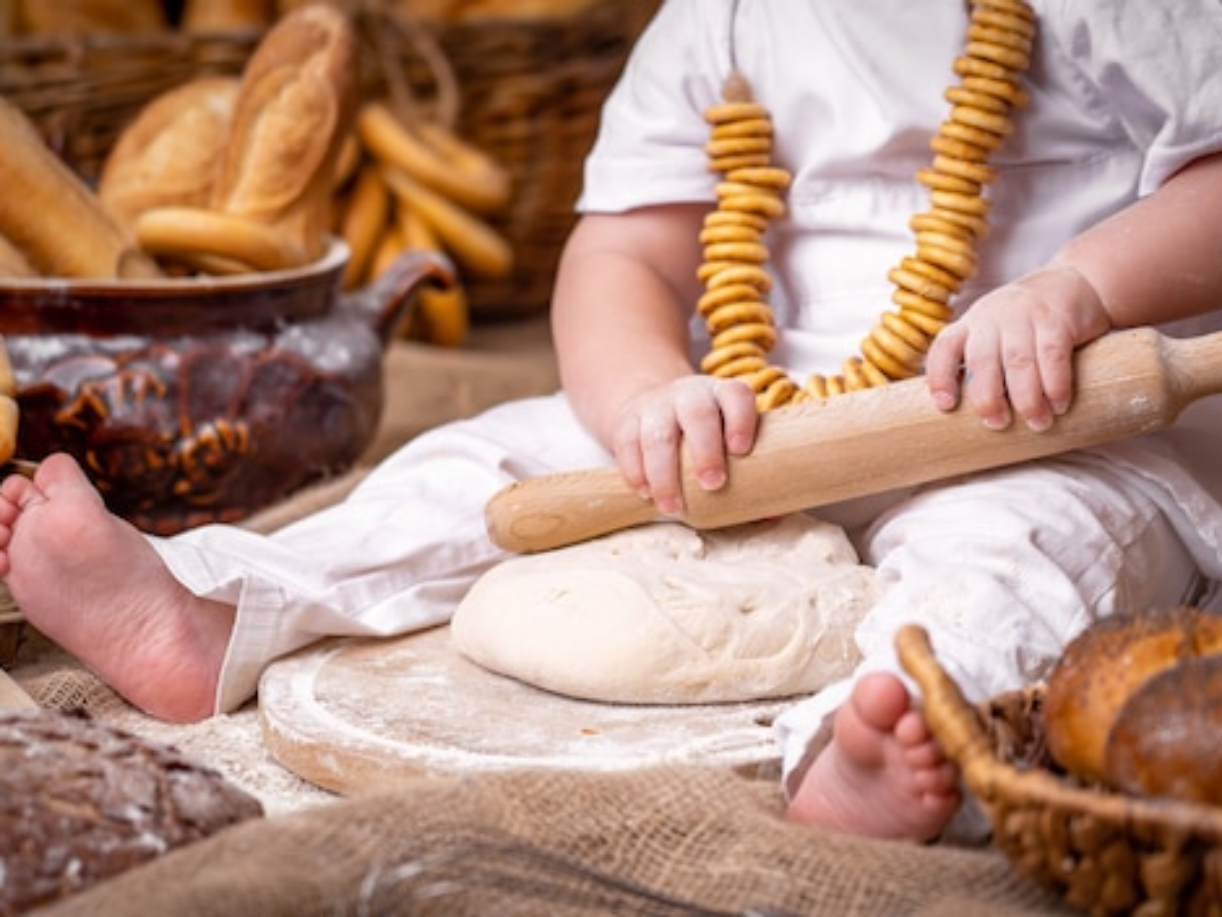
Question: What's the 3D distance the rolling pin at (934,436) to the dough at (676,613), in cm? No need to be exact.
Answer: That's roughly 14 centimeters.

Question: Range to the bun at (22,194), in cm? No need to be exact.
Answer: It's 167 centimeters away.

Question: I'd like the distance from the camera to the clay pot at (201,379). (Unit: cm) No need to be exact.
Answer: It's about 164 centimeters away.

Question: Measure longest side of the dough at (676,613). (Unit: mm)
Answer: About 184 millimeters, I think.

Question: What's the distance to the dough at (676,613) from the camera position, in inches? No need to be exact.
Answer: About 50 inches.

